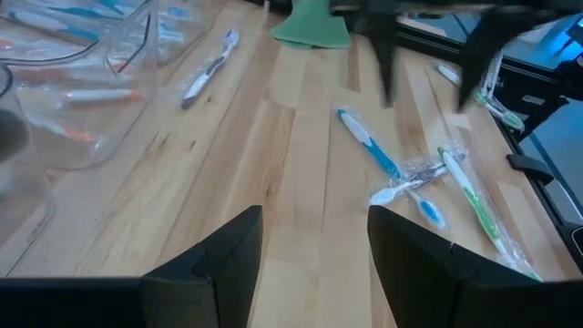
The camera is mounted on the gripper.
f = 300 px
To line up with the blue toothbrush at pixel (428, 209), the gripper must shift right.
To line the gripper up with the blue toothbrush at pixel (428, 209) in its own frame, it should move 12.3 cm to the right and 8.4 cm down.
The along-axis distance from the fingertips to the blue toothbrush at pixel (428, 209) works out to 16.4 cm.
